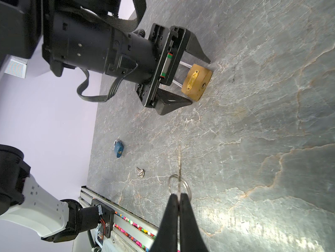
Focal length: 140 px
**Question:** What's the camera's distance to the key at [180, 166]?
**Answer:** approximately 26.4 cm

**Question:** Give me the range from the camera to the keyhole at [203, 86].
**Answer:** approximately 25.0 cm

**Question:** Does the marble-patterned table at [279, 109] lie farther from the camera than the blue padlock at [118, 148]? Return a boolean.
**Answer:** false

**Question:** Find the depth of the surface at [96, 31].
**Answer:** approximately 14.7 cm

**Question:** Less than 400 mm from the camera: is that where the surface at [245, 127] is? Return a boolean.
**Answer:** true

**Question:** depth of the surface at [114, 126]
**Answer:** approximately 56.9 cm

